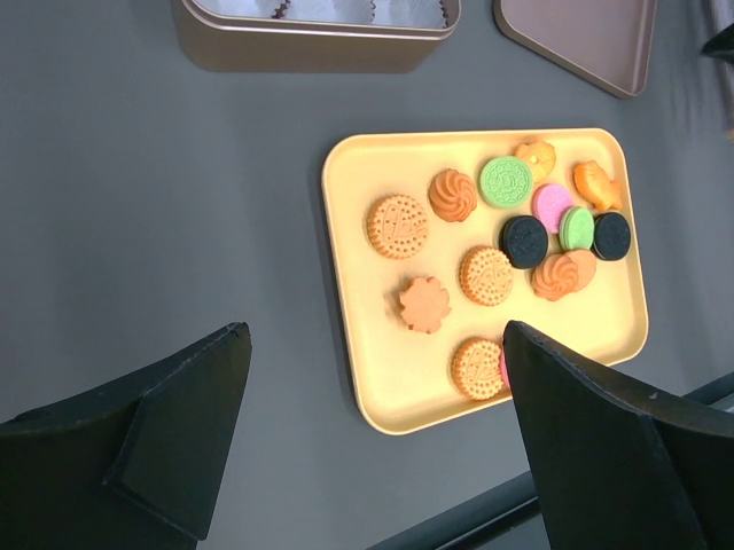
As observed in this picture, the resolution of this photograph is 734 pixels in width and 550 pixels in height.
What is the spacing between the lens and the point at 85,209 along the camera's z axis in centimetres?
26.5

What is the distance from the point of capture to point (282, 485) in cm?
30.4

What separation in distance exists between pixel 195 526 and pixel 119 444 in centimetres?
4.3

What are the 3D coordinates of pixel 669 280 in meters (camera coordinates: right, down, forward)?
(0.314, 0.005, 0.470)

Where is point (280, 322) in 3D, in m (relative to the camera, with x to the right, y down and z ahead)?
(-0.063, 0.032, 0.308)

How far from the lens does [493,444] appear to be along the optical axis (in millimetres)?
374

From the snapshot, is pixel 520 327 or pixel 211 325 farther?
pixel 211 325

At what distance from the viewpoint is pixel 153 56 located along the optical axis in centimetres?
28.3

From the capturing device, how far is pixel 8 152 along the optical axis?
25.2 cm

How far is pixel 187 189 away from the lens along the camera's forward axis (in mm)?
288

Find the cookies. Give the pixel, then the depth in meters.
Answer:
(487, 275), 0.363 meters

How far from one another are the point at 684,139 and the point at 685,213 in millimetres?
83

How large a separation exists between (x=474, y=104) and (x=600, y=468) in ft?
1.150

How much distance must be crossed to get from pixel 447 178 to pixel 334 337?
151 millimetres

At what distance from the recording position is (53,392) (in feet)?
0.837

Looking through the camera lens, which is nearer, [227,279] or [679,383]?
[227,279]

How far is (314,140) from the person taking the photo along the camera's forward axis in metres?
0.323

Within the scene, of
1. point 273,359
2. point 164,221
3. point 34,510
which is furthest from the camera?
point 273,359

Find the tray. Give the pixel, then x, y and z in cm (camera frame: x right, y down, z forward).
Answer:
[377,377], at (0.4, 7.5, 33.2)
